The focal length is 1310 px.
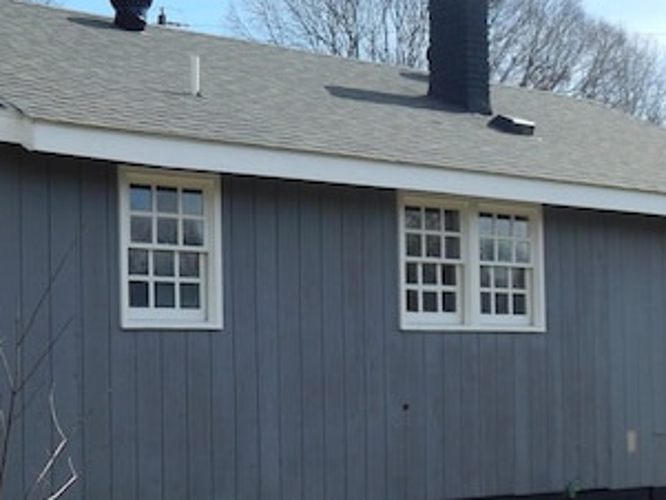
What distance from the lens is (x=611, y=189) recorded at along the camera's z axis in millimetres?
11455

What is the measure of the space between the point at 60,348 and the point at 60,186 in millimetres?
1058

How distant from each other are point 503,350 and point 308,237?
221 centimetres

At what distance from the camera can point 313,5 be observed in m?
38.7

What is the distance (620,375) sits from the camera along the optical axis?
39.2 feet

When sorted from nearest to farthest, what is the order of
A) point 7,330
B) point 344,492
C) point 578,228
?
point 7,330 < point 344,492 < point 578,228

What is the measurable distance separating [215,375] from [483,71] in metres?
5.87

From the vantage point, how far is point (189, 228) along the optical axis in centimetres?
917

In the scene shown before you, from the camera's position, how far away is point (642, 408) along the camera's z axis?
12.1m

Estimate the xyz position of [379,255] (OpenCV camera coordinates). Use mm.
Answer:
(359, 46, 10240)

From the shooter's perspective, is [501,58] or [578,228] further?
[501,58]

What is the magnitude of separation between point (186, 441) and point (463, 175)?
3105 mm

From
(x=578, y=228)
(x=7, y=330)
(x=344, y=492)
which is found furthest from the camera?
(x=578, y=228)

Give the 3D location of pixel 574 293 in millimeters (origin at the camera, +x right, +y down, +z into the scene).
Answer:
(2114, 385, 11619)

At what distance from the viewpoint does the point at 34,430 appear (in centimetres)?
822

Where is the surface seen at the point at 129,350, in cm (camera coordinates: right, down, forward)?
(-136, 67, 868)

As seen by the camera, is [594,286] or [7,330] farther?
[594,286]

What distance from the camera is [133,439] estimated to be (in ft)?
28.4

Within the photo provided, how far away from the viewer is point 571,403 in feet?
37.8

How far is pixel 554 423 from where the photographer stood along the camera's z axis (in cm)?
1133

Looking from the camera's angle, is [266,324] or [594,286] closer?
[266,324]

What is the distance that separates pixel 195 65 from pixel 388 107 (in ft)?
8.82

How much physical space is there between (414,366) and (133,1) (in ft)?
14.5
